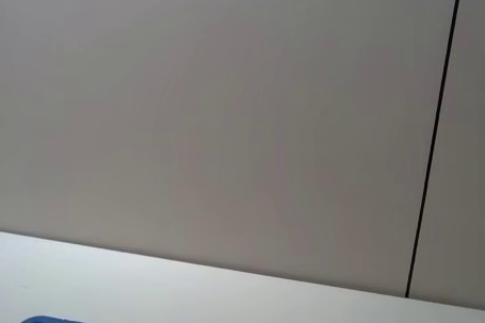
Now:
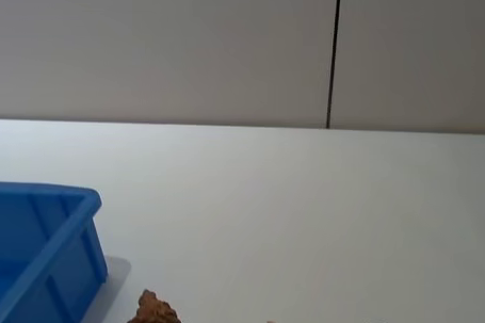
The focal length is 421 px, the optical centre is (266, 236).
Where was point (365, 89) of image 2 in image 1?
[446, 265]
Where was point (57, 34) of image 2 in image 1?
[181, 194]
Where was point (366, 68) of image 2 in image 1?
[447, 248]
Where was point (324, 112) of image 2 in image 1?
[405, 280]
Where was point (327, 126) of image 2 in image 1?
[406, 295]
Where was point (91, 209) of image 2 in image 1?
out of view
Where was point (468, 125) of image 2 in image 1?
out of view
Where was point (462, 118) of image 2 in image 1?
out of view
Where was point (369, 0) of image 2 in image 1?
[453, 193]
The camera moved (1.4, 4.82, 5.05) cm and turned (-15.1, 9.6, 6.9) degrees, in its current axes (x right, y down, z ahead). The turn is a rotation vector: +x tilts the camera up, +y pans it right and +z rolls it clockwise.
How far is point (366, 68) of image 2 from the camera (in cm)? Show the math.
Same point in image 1: (447, 248)
Lens distortion: small
Corrected for the turn = (447, 248) rotated by (15.1, -9.6, -6.9) degrees = (366, 120)
Parallax in y = 120 - 68 = 52 px
Pixels from centre = 120 - 236 = -116 px
Depth = (focal length · move down - pixels from centre · move ahead) / parallax = (421 · 4.82 - (-116) · 5.05) / 52 = (2029.22 - (-585.8)) / 52 = 2615.02 / 52 = 50.3 cm
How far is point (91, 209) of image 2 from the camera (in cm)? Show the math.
Same point in image 1: out of view, so can't triangulate
Depth ≈ 28.7 cm
